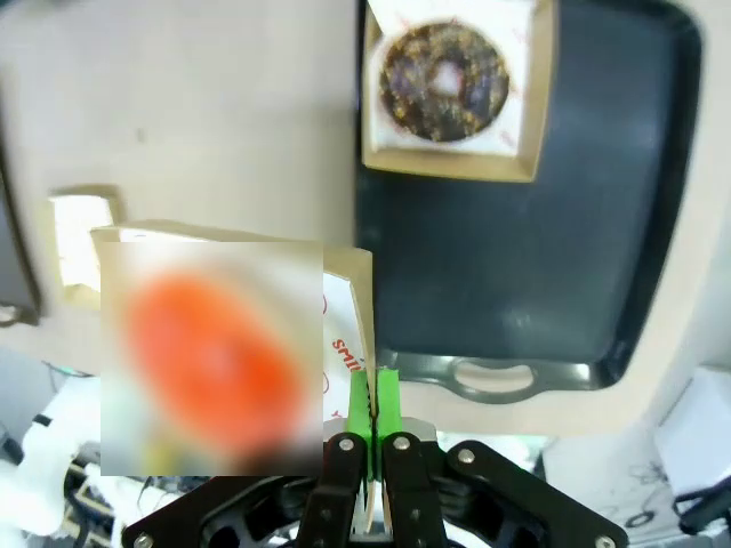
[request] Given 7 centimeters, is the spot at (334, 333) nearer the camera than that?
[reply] no
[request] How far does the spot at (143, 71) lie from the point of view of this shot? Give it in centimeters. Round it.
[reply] approx. 31 centimeters
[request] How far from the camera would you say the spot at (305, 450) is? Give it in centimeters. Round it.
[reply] approx. 10 centimeters
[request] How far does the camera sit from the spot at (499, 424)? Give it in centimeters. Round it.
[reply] approx. 47 centimeters
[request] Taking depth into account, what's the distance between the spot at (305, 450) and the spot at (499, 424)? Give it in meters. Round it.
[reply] approx. 0.42 meters
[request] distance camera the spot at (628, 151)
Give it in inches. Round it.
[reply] approx. 12 inches
